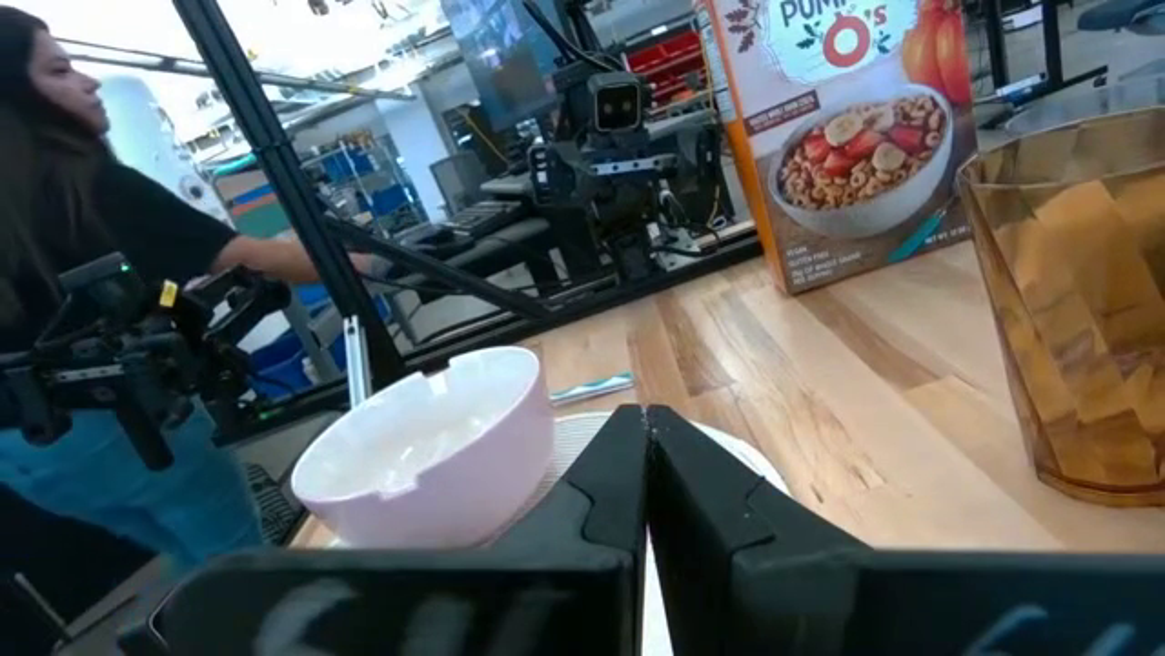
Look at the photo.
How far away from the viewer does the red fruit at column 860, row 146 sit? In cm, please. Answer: 56.5 cm
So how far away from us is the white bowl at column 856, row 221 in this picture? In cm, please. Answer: 59.0 cm
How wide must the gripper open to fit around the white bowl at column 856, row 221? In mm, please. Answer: 189 mm
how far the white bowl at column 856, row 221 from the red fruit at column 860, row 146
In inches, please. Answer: 2.8 in
